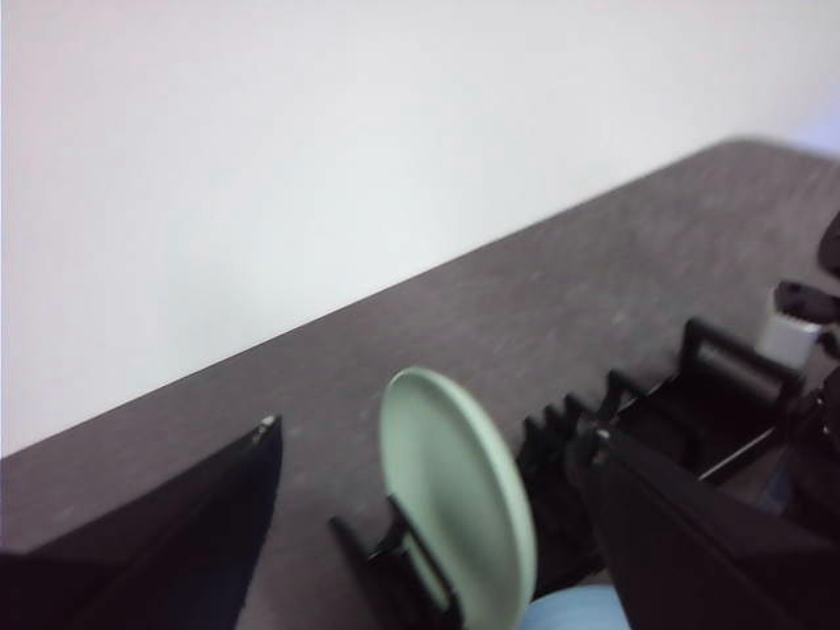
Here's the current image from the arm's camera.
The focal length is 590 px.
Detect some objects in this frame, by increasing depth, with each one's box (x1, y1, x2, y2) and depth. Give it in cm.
light green plate: [381, 368, 536, 630], 46.7 cm
black dish rack: [517, 319, 803, 596], 57.9 cm

